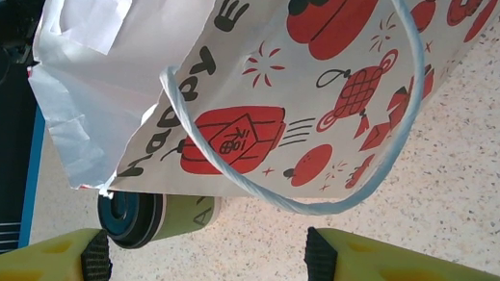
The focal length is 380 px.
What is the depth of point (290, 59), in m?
0.179
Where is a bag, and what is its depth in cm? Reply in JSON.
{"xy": [297, 83], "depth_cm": 18.9}
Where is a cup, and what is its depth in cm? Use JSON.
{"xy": [134, 217], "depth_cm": 35.1}
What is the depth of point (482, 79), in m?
0.283
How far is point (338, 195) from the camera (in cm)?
31.5
